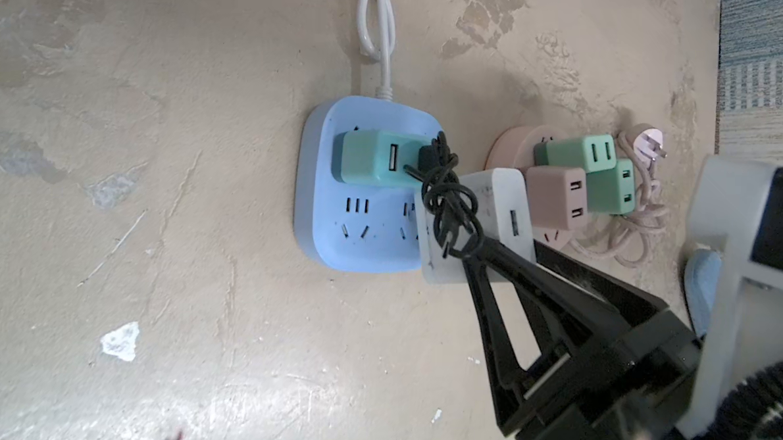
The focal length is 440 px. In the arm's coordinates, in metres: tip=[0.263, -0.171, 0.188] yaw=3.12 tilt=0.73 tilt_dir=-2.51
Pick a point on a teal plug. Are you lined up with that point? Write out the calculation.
Teal plug: at (378, 153)
Going straight down, the gripper lands at: (197, 246)
Error right in the image ≈ 0.085 m
Error up in the image ≈ 0.046 m
Image right, in the arm's axes = (cos(yaw), sin(yaw)) = (cos(3.12), sin(3.12)) = (-1.000, 0.022)
Image up, in the arm's axes = (-sin(yaw), cos(yaw)) = (-0.022, -1.000)
Move = error right · image right + error up · image up = 0.085 · (-1.000, 0.022) + 0.046 · (-0.022, -1.000) = (-0.086, -0.044) m
Goal = tip + move = (0.263, -0.171) + (-0.086, -0.044) = (0.177, -0.215) m
Length of the move = √((-0.086)² + (-0.044)²) = 0.097 m
Lined up (within 0.02 m)? 0.097 ≥ 0.02, so no
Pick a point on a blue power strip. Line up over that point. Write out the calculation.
Blue power strip: at (351, 222)
Going straight down, the gripper lands at: (197, 246)
Error right in the image ≈ 0.085 m
Error up in the image ≈ 0.006 m
Image right, in the arm's axes = (cos(yaw), sin(yaw)) = (cos(3.12), sin(3.12)) = (-1.000, 0.022)
Image up, in the arm's axes = (-sin(yaw), cos(yaw)) = (-0.022, -1.000)
Move = error right · image right + error up · image up = 0.085 · (-1.000, 0.022) + 0.006 · (-0.022, -1.000) = (-0.085, -0.004) m
Goal = tip + move = (0.263, -0.171) + (-0.085, -0.004) = (0.178, -0.175) m
Length of the move = √((-0.085)² + (-0.004)²) = 0.085 m
Lined up to begin with (within 0.02 m)? 0.085 ≥ 0.02, so no
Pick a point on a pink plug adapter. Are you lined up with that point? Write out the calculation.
Pink plug adapter: at (553, 183)
Going straight down, the gripper lands at: (197, 246)
Error right in the image ≈ 0.253 m
Error up in the image ≈ 0.020 m
Image right, in the arm's axes = (cos(yaw), sin(yaw)) = (cos(3.12), sin(3.12)) = (-1.000, 0.022)
Image up, in the arm's axes = (-sin(yaw), cos(yaw)) = (-0.022, -1.000)
Move = error right · image right + error up · image up = 0.253 · (-1.000, 0.022) + 0.020 · (-0.022, -1.000) = (-0.253, -0.014) m
Goal = tip + move = (0.263, -0.171) + (-0.253, -0.014) = (0.010, -0.185) m
Length of the move = √((-0.253)² + (-0.014)²) = 0.253 m
Lined up (within 0.02 m)? 0.253 ≥ 0.02, so no
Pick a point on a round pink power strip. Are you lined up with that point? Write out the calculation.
Round pink power strip: at (513, 148)
Going straight down, the gripper lands at: (197, 246)
Error right in the image ≈ 0.245 m
Error up in the image ≈ 0.046 m
Image right, in the arm's axes = (cos(yaw), sin(yaw)) = (cos(3.12), sin(3.12)) = (-1.000, 0.022)
Image up, in the arm's axes = (-sin(yaw), cos(yaw)) = (-0.022, -1.000)
Move = error right · image right + error up · image up = 0.245 · (-1.000, 0.022) + 0.046 · (-0.022, -1.000) = (-0.246, -0.041) m
Goal = tip + move = (0.263, -0.171) + (-0.246, -0.041) = (0.017, -0.212) m
Length of the move = √((-0.246)² + (-0.041)²) = 0.249 m
Lined up (within 0.02 m)? 0.249 ≥ 0.02, so no
